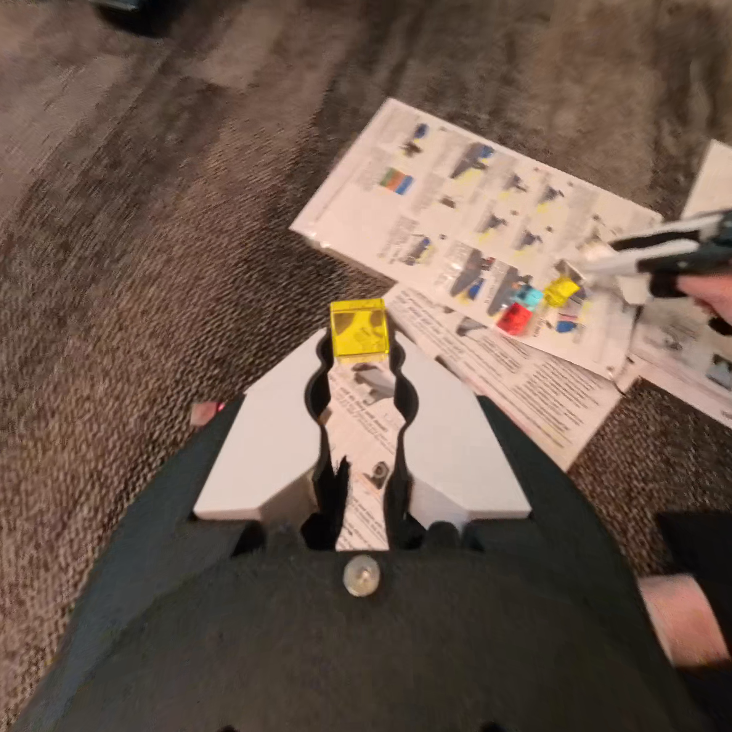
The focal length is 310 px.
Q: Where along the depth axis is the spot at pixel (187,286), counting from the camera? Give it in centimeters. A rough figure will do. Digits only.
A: 38
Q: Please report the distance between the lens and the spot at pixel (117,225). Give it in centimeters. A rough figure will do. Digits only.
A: 40
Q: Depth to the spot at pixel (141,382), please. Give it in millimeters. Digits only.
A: 341
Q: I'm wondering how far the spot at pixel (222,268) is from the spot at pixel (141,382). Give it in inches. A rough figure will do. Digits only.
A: 6
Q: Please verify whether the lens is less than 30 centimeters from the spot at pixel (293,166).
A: Nope
